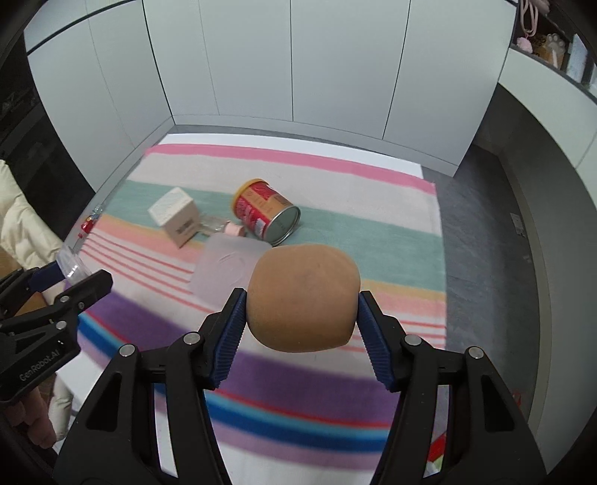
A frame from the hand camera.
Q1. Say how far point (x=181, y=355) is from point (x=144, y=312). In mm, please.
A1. 227 millimetres

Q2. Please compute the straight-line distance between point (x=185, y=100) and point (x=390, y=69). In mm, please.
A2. 1190 millimetres

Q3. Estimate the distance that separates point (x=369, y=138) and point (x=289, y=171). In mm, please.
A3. 884 millimetres

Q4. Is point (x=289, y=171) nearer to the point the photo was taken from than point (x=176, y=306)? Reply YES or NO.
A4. NO

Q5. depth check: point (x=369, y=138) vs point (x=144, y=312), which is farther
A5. Point (x=369, y=138)

